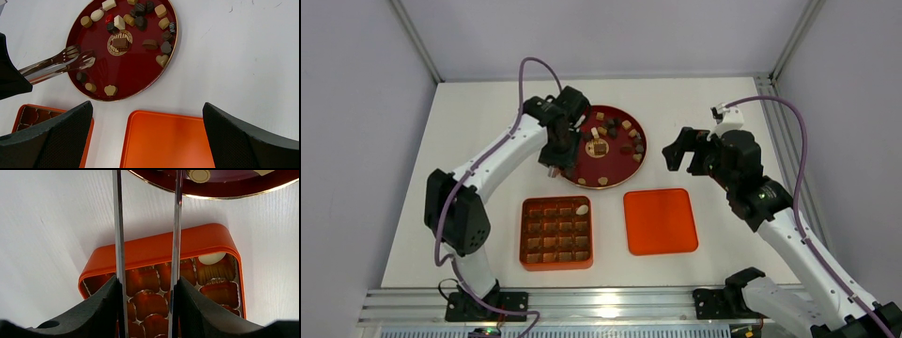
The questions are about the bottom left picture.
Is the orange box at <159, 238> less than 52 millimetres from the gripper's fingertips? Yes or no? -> no
